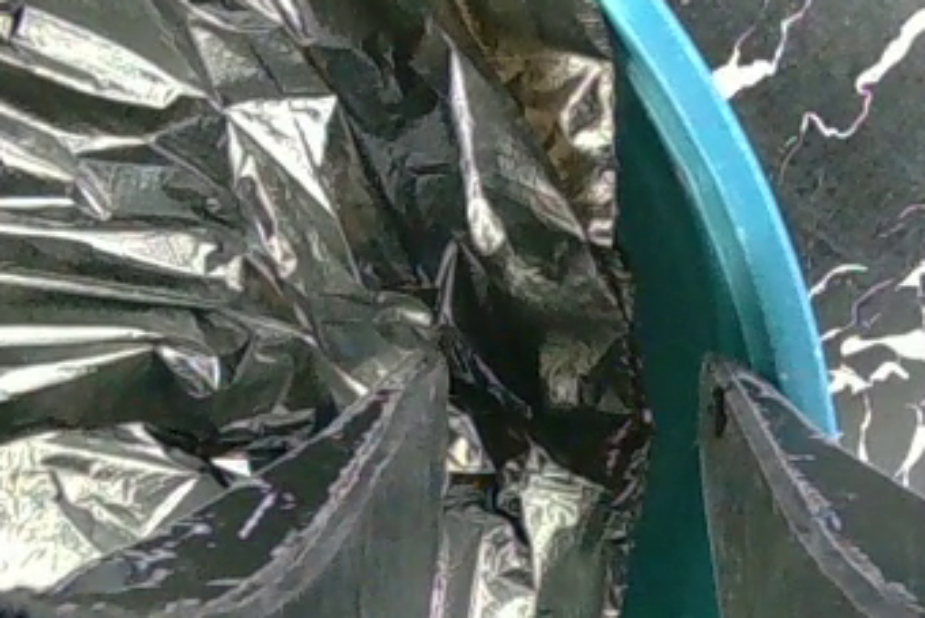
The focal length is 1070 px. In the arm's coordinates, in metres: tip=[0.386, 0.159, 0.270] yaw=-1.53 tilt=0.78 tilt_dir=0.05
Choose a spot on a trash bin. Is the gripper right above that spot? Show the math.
Trash bin: at (703, 232)
Where the gripper would land: (577, 381)
Offset right in the picture ≈ 0.017 m
Offset up in the picture ≈ 0.021 m
Picture right, in the arm's axes = (cos(yaw), sin(yaw)) = (cos(-1.53), sin(-1.53)) = (0.041, -0.999)
Picture up, in the arm's axes = (-sin(yaw), cos(yaw)) = (0.999, 0.041)
Move = offset right · picture right + offset up · picture up = 0.017 · (0.041, -0.999) + 0.021 · (0.999, 0.041) = (0.022, -0.016) m
Goal = tip + move = (0.386, 0.159) + (0.022, -0.016) = (0.408, 0.143) m
Distance to move = √(0.022² + (-0.016)²) = 0.027 m
Lined up (within 0.02 m)? 0.027 ≥ 0.02, so no
